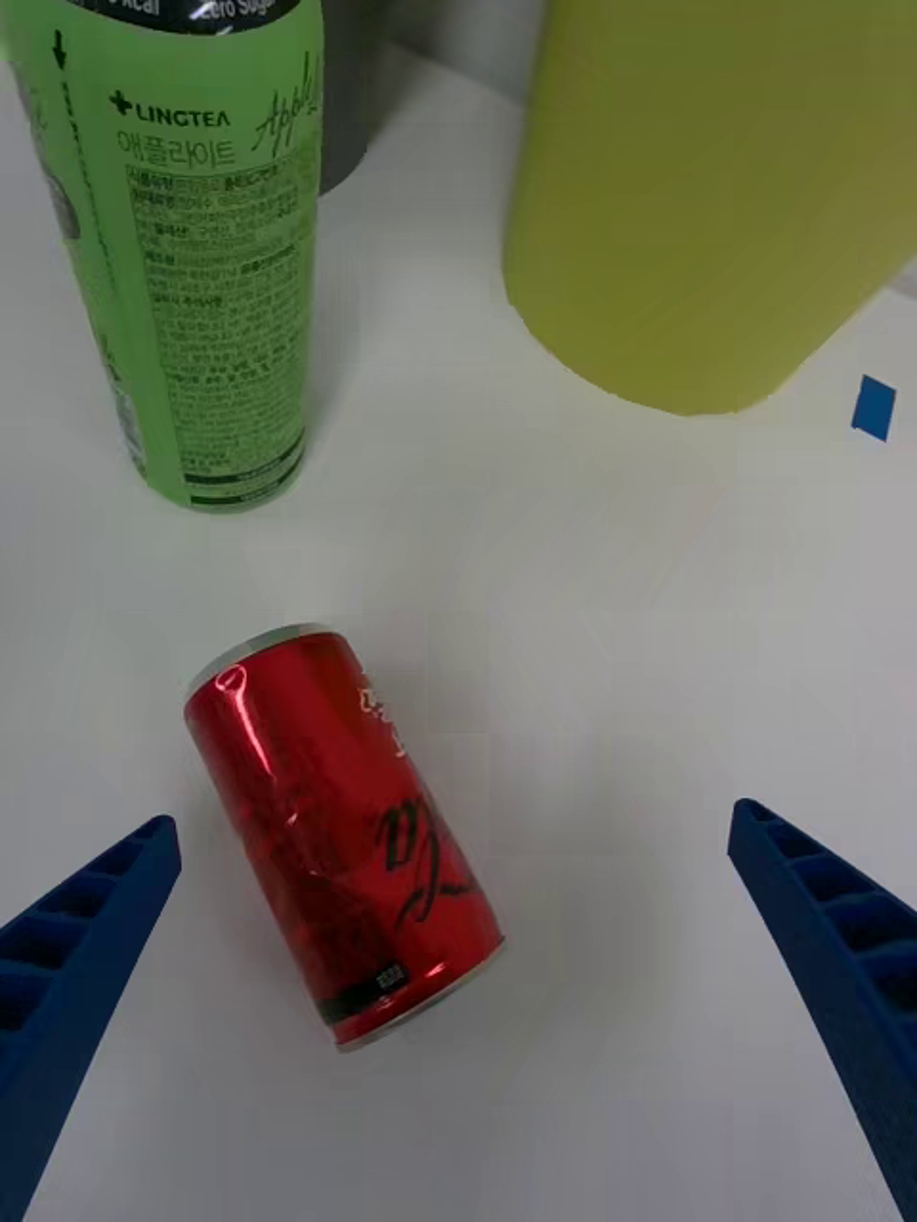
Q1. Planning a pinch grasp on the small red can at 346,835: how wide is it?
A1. 49mm

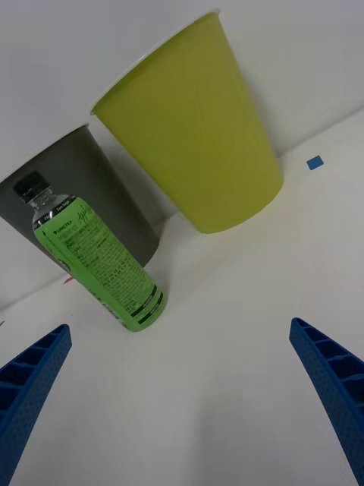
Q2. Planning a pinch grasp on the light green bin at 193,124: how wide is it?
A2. 235mm

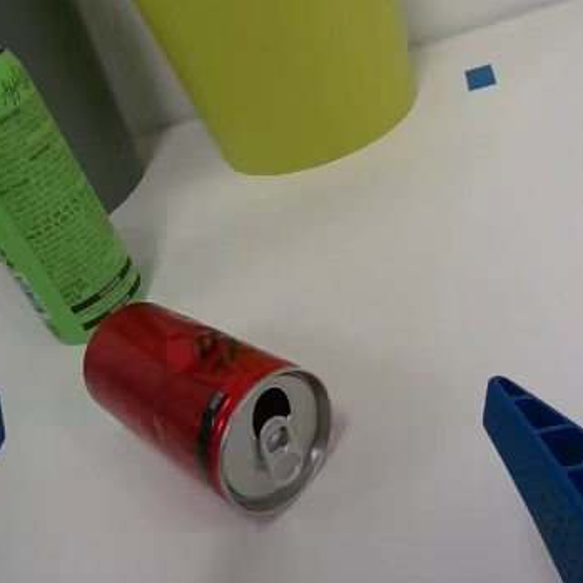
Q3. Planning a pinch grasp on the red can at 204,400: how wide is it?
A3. 50mm

